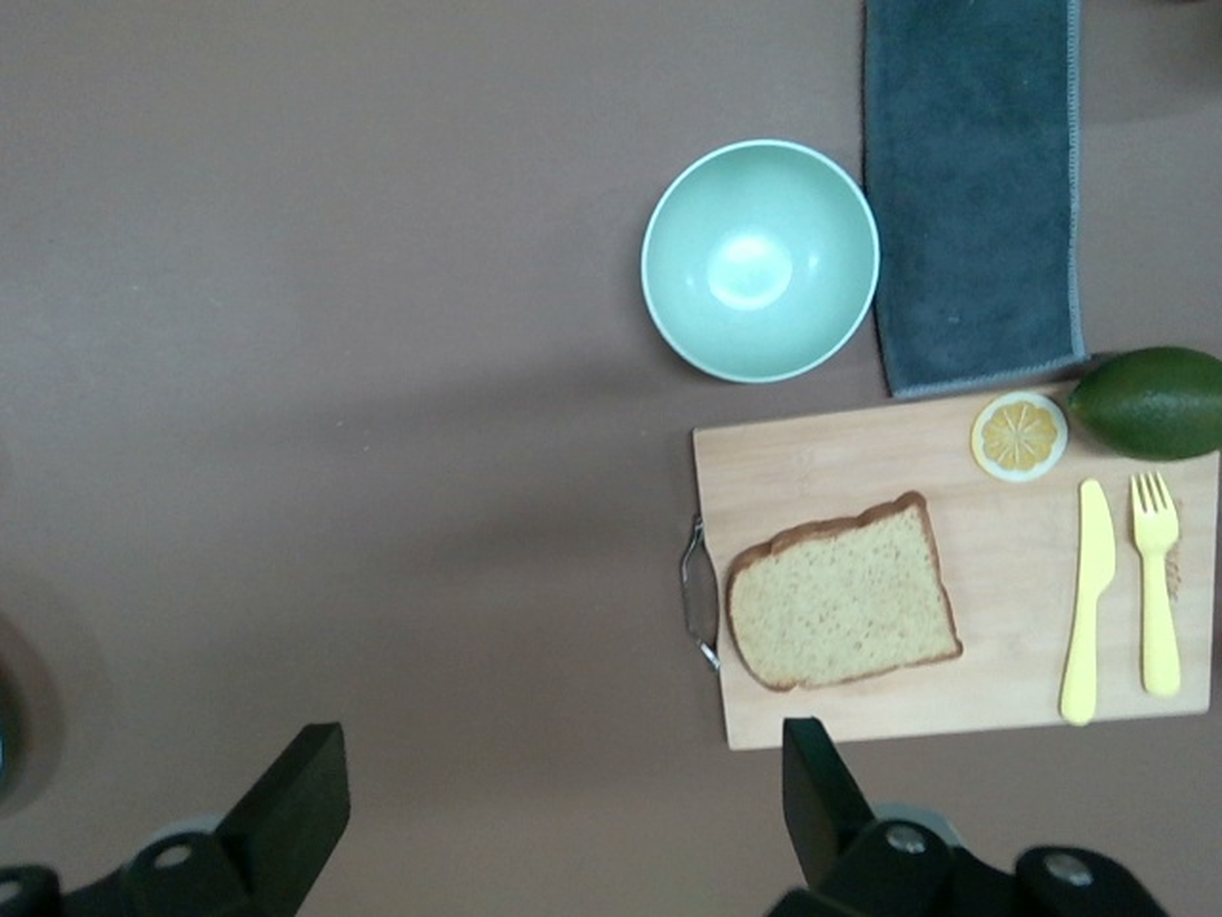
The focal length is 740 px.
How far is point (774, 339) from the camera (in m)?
0.454
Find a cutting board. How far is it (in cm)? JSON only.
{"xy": [774, 476], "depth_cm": 48.8}
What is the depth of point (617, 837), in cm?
56.7
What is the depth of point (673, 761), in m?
0.549
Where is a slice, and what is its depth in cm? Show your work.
Location: (833, 602)
Opposite edges: (730, 626), (939, 573)
Size in pixels = √((939 − 730)² + (626 − 573)²) = 216 px
Real size ≈ 14.1 cm
Depth = focal length × real size ÷ size in pixels = 740 × 14.1 ÷ 216 = 48.3 cm
